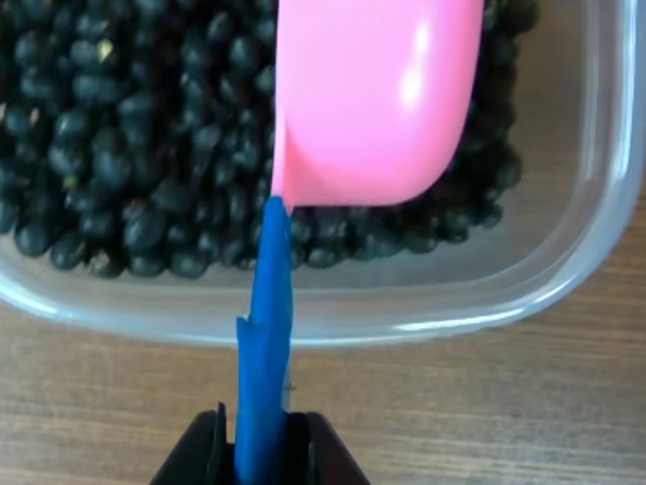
**Question:** Estimate the distance from the camera to the point at <629, 111>.
(1) 129 mm
(2) 261 mm
(3) 525 mm
**Answer:** (1)

**Question:** Is the gap between the camera and the point at <297, 327> smaller than 290 mm?
(1) No
(2) Yes
**Answer:** (2)

**Question:** Please tell me the depth of the point at <9, 137> as seen from the camera.
(1) 128 mm
(2) 69 mm
**Answer:** (1)

**Question:** The point at <432, 448> farther than the point at <151, 20> by?
(1) 168 mm
(2) 37 mm
(3) 78 mm
(4) 359 mm
**Answer:** (3)

**Question:** How much farther off is the point at <532, 190> than the point at <120, 60>?
(1) 138 mm
(2) 74 mm
**Answer:** (2)

